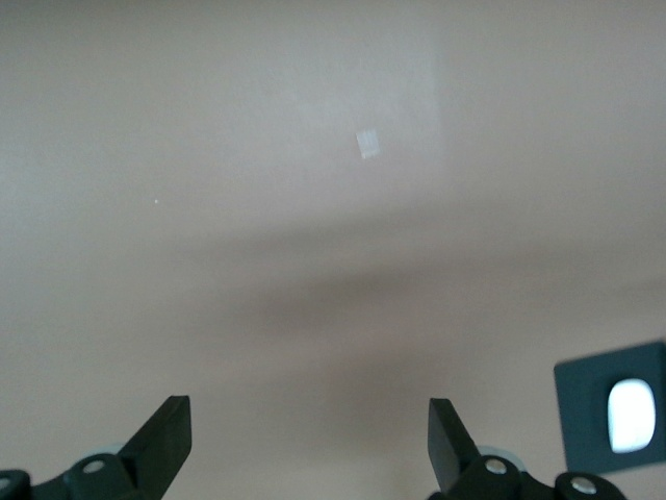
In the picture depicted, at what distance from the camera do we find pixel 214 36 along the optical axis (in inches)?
18.47

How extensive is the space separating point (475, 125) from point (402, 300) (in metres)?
0.24

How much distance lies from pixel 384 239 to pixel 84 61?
42.0 cm

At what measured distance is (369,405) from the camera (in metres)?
0.58

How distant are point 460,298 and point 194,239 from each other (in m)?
0.36

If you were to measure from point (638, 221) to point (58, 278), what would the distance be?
774 mm

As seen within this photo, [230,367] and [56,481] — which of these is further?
[230,367]

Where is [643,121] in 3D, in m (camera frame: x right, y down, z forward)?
(0.382, -0.165, 0.497)

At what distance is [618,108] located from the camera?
493 millimetres

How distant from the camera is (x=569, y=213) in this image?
522mm

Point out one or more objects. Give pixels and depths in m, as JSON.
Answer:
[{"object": "white mouse", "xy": [632, 416], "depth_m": 0.579}]

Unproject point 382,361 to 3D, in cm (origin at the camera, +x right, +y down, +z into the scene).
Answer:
(6.5, 15.1, 56.7)

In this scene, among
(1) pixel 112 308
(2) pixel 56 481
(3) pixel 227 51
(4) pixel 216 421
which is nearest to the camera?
(2) pixel 56 481

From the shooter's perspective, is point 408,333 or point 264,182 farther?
point 408,333

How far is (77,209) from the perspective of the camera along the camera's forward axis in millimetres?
515

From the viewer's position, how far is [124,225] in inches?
20.52

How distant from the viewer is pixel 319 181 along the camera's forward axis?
51.1 centimetres

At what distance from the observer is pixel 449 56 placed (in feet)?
1.57
